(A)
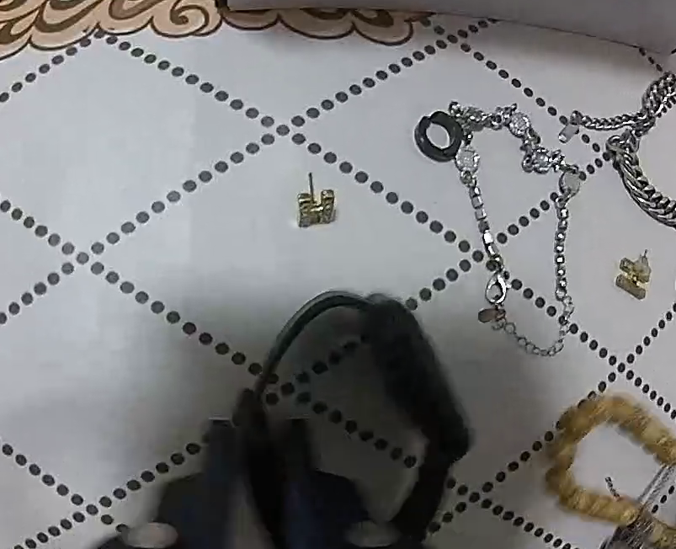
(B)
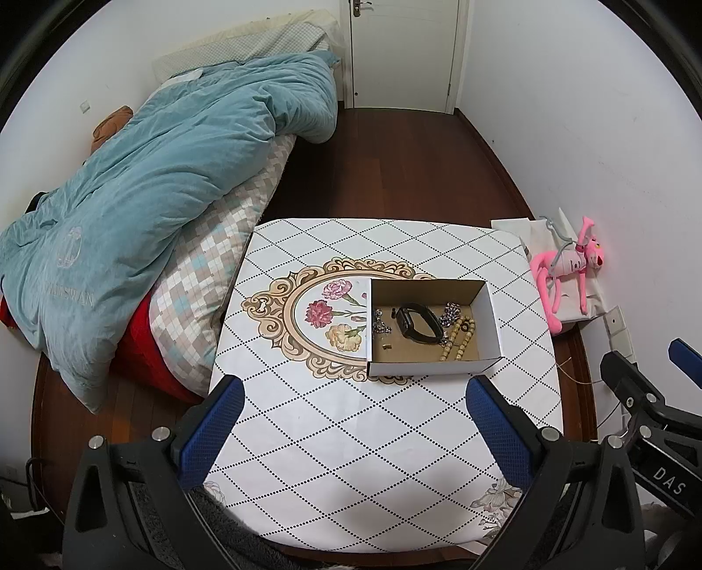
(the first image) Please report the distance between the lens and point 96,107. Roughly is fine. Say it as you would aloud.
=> thirteen centimetres
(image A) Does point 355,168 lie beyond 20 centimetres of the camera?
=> no
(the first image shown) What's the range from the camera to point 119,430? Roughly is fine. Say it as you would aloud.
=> twelve centimetres
